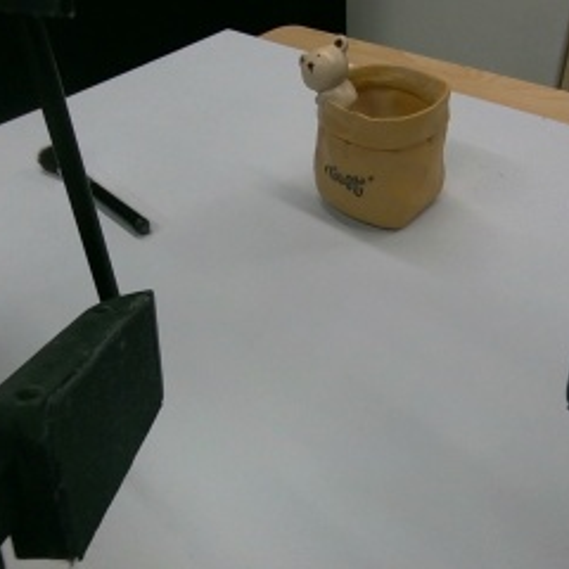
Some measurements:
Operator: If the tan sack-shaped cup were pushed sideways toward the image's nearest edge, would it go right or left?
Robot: right
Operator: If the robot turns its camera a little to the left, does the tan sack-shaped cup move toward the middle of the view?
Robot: no
